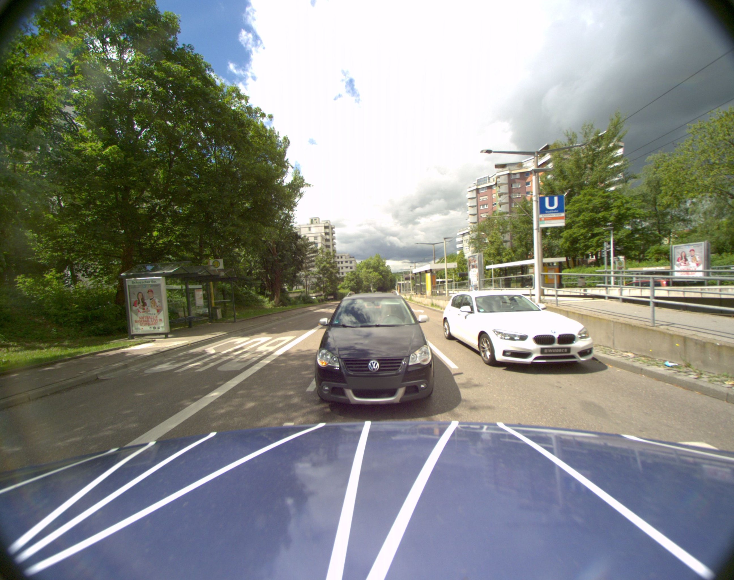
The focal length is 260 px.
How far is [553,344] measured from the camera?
459 cm

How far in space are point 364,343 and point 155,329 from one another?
9390 millimetres

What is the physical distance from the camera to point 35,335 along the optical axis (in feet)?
31.3

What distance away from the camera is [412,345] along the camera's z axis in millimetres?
3566

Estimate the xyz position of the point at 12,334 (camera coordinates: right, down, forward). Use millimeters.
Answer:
(-12736, 1470, 9225)

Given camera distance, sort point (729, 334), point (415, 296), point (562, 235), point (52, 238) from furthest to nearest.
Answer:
1. point (562, 235)
2. point (415, 296)
3. point (52, 238)
4. point (729, 334)

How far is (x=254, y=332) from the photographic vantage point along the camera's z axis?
1157 cm

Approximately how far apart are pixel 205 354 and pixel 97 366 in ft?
7.18

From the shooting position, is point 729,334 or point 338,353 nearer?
point 338,353

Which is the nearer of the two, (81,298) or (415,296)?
(81,298)

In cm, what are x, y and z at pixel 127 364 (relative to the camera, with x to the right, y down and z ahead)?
(-578, 173, 619)

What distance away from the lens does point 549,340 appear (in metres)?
4.49

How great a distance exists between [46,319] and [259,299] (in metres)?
16.9

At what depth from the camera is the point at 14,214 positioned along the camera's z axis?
18.3 ft

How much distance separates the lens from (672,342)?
13.8 feet

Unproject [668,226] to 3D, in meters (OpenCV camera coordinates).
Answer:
(45.93, -10.06, 39.48)

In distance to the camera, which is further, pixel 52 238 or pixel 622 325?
pixel 52 238

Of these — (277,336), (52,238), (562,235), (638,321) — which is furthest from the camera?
(562,235)

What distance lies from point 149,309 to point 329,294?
131 ft

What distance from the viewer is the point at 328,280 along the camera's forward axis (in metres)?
43.8

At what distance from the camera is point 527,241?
4838cm

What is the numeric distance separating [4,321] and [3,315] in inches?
13.6

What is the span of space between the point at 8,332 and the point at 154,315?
5.33 metres
